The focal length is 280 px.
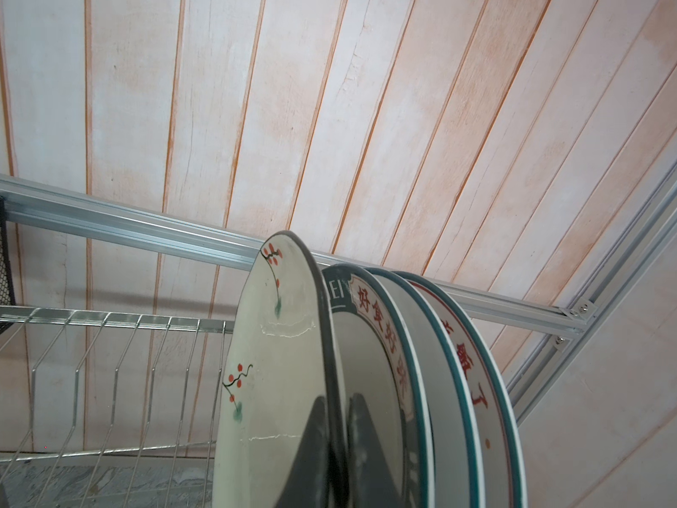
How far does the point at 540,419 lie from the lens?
0.52 m

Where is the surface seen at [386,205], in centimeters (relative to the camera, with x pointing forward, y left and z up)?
(37.2, -6.2, 6.0)

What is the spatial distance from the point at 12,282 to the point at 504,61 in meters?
0.57

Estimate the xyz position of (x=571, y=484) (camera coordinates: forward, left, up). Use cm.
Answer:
(46.0, -36.9, -34.2)

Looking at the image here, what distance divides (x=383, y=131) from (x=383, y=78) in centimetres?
5.1

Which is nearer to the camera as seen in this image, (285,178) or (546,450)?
(285,178)

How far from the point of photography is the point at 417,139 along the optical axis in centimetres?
34.3

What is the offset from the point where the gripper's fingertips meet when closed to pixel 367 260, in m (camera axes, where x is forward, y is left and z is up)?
(0.305, -0.041, 0.041)

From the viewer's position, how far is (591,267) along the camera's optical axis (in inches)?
18.03

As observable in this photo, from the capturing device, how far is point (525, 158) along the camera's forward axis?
0.37m

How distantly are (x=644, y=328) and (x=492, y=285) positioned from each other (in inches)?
8.20

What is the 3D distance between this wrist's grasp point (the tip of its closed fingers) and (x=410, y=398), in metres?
0.04

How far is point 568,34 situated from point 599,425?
511mm

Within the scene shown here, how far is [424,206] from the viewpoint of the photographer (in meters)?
0.38

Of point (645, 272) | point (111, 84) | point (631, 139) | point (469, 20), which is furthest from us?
point (645, 272)

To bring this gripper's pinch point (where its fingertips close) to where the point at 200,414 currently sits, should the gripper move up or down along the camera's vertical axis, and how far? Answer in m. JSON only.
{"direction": "down", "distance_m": 0.192}

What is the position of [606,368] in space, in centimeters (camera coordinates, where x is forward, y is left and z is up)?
(44.6, -41.4, -16.5)

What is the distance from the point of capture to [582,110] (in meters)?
0.35

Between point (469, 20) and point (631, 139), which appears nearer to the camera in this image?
point (469, 20)

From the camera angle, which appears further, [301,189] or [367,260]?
[367,260]

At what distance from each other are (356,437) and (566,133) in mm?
450

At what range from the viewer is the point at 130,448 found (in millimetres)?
449

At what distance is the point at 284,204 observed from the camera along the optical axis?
34.9 centimetres

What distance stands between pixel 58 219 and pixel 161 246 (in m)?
0.09

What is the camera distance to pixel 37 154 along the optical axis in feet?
0.93

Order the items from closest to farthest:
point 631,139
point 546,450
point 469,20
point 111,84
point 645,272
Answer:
1. point 111,84
2. point 469,20
3. point 631,139
4. point 645,272
5. point 546,450

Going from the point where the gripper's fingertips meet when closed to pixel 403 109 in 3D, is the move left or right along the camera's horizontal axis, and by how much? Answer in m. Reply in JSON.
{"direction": "right", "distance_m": 0.077}
